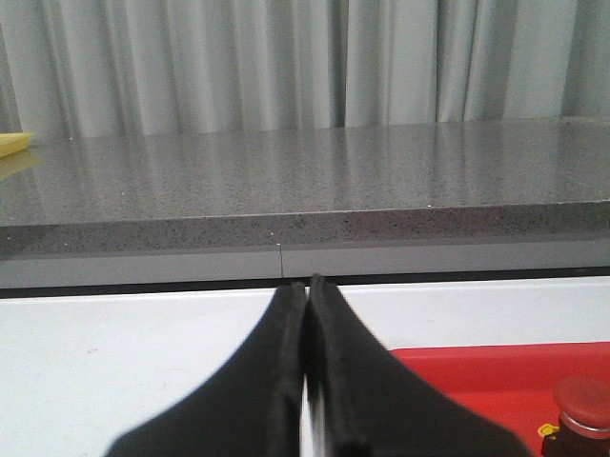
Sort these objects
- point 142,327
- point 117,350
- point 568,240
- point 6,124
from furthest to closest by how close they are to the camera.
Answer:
point 6,124, point 568,240, point 142,327, point 117,350

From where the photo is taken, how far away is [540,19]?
108.4cm

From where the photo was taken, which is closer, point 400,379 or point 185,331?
point 400,379

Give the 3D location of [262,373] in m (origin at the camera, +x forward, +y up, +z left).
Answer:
(0.077, -0.027, 0.007)

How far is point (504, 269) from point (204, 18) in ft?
2.817

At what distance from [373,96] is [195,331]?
815 millimetres

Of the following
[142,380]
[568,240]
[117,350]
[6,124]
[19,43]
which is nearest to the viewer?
[142,380]

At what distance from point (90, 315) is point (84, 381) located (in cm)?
12.2

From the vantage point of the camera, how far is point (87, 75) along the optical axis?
1140 mm

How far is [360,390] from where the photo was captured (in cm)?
7.1

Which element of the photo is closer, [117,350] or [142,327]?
[117,350]

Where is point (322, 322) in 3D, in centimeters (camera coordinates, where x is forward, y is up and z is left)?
(9.8, -2.4, -0.4)

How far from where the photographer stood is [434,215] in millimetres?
540

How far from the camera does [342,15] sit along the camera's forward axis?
1081 mm

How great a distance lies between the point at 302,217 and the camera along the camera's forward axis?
0.547m

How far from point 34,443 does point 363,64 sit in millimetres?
972

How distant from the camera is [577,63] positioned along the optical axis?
1128mm

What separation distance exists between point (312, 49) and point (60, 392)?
0.897 m

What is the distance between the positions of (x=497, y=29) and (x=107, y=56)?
92.8 centimetres

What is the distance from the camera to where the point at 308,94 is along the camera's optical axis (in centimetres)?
114.5

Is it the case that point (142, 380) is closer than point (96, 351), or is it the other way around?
point (142, 380)

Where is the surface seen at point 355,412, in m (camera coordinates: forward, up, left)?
(0.064, -0.028, -0.007)

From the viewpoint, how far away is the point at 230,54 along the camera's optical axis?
113.8 centimetres
